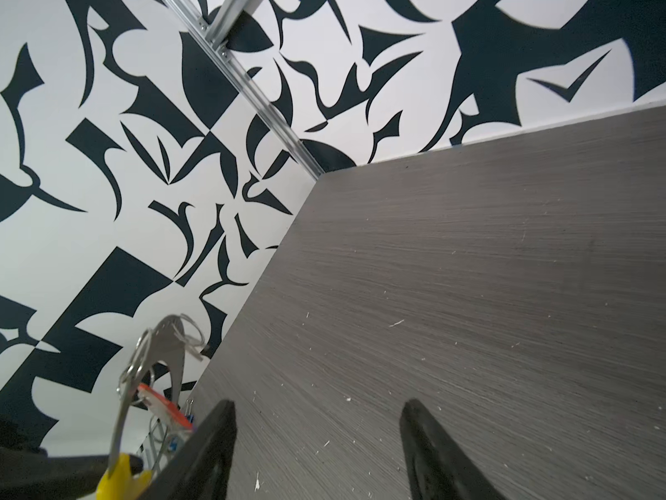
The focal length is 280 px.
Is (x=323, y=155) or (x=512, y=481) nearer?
(x=512, y=481)

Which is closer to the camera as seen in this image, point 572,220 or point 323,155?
point 572,220

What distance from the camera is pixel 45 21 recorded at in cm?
48.2

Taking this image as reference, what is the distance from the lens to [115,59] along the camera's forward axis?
0.551 metres

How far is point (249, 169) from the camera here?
0.754 meters

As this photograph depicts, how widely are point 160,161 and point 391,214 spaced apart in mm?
521

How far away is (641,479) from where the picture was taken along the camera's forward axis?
209 mm

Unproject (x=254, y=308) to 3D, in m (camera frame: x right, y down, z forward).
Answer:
(-0.189, 0.130, 0.655)

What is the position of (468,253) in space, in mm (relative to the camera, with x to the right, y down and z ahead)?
(184, 5, 392)

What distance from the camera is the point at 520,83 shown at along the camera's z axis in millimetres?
432

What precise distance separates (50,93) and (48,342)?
441mm

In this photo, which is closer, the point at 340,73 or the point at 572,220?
the point at 572,220

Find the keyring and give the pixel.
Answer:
[167,346]

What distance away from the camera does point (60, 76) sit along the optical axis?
498mm

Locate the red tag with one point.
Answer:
(159, 400)

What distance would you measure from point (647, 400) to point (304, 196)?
775 mm

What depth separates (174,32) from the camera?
616mm

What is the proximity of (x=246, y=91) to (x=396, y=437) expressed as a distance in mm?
766

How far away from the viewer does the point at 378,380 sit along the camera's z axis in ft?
1.207
